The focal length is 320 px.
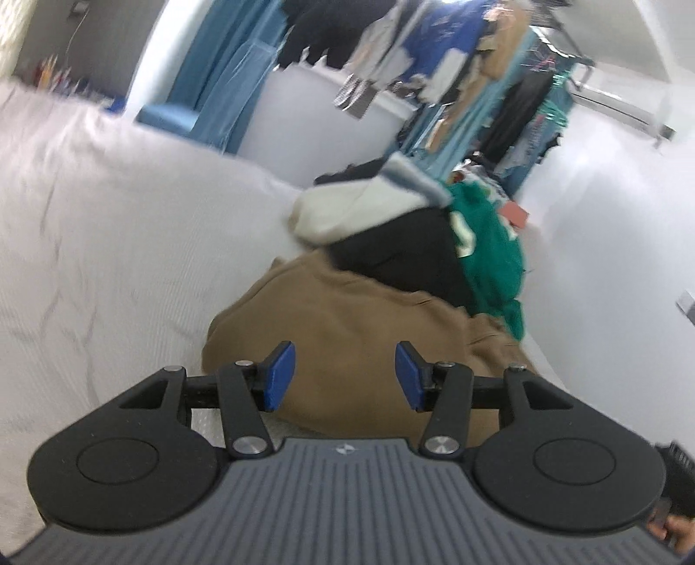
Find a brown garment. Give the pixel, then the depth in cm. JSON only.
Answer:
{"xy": [348, 313], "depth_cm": 37.0}

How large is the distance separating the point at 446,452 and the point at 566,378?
6.504 feet

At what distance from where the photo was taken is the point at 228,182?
2.276 feet

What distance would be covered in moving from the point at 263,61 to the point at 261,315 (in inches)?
62.91

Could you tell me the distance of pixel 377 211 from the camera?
0.563 metres

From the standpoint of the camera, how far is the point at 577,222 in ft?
5.634

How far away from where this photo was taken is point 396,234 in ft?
1.832

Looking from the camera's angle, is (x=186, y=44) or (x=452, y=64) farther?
(x=186, y=44)

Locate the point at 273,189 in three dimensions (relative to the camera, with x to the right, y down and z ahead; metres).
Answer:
(-0.190, -0.215, 0.798)

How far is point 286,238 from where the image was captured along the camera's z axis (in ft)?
2.072

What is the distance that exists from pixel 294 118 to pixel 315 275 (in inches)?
80.41

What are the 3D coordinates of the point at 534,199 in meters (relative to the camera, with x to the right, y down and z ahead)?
(1.399, -0.555, 2.093)

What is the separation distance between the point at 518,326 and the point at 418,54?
4.613ft

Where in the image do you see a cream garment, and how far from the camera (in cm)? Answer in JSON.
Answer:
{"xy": [348, 209], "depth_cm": 57.1}

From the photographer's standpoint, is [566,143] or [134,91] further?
[566,143]

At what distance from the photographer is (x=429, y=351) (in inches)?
13.91

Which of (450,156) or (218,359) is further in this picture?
(450,156)

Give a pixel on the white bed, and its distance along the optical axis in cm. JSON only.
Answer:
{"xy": [109, 239], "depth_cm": 38.0}

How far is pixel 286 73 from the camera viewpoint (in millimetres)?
1888

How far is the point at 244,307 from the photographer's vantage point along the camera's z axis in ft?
0.965
